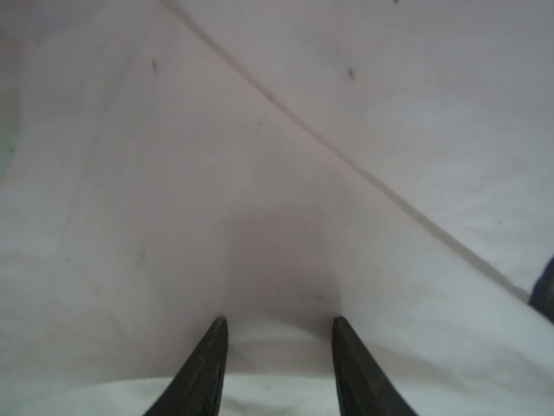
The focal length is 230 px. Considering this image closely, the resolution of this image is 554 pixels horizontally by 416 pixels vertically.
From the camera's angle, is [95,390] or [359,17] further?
[95,390]

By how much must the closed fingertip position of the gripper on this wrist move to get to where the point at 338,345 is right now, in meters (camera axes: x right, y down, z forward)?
(0.023, 0.002, -0.004)

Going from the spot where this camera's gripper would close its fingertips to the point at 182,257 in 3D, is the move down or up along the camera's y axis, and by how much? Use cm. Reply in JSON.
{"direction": "up", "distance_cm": 3.0}

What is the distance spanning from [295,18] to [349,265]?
8.4 cm

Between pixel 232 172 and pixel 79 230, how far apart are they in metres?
0.058

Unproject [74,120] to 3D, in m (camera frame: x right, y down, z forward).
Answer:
(-0.065, -0.026, 0.076)

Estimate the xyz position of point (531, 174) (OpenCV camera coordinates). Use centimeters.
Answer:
(9.6, -1.2, 8.5)

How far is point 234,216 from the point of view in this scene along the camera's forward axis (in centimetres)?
8.7

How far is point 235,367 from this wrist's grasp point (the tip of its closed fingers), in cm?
2.7

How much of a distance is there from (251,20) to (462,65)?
7.1cm

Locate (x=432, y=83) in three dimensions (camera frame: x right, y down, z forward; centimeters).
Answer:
(5.3, -4.0, 7.7)

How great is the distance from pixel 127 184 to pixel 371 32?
94 millimetres

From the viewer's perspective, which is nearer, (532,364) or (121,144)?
(121,144)

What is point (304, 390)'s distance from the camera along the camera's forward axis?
4.31 inches

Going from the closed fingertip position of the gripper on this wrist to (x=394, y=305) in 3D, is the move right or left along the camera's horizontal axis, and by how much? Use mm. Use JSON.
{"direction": "right", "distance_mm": 49}

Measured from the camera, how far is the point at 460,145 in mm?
82

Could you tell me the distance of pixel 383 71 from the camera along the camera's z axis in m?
0.076

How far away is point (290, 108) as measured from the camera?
78 mm

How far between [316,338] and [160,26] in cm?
12.2

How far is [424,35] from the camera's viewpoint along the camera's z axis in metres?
0.073

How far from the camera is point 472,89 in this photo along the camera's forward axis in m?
0.077

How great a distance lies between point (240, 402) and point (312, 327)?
0.156 feet

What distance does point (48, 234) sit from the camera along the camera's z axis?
0.278ft

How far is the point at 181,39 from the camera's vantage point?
0.236 feet
